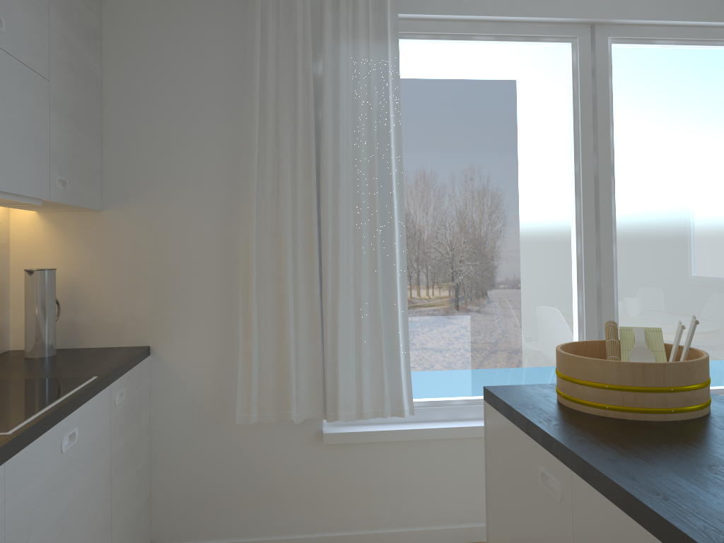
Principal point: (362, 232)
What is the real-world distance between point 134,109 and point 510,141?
1.77 m

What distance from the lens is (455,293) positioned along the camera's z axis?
3020 millimetres

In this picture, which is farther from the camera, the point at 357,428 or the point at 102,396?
the point at 357,428

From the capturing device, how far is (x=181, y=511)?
2.77 meters

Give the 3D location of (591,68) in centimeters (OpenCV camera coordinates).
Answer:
(113, -81, 309)

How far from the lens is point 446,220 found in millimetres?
3025

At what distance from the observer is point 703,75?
10.5 feet

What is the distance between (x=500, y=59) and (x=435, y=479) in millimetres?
2028

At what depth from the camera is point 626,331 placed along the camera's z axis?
1861mm

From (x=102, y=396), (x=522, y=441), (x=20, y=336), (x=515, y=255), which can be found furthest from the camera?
(x=515, y=255)

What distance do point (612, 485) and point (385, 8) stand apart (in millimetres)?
2305

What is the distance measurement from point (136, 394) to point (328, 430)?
0.86 metres

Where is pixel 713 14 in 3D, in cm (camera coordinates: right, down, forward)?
(174, -108, 310)

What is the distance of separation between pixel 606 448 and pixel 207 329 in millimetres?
1925

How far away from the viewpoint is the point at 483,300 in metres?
3.03

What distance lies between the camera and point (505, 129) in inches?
121

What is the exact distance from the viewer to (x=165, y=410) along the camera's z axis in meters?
2.77

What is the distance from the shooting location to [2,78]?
1825mm

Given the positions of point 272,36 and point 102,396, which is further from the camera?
point 272,36

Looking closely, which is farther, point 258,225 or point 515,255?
point 515,255

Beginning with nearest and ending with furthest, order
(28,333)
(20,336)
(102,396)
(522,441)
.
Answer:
1. (522,441)
2. (102,396)
3. (28,333)
4. (20,336)

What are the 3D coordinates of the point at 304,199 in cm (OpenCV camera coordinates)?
(-26, -14, 280)

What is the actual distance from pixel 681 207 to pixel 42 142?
9.48 ft
